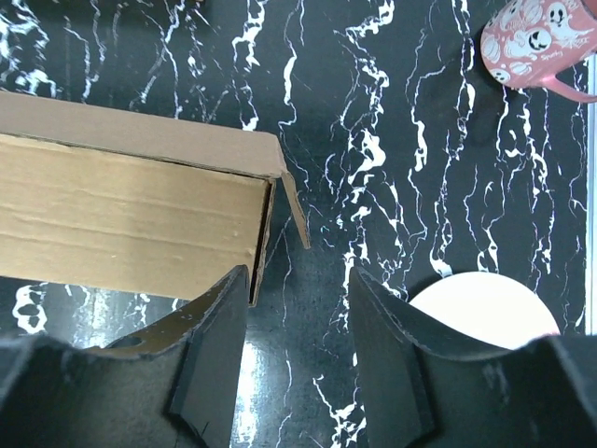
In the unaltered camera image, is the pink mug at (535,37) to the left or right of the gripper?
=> Right
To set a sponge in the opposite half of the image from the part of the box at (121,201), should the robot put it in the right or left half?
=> Right
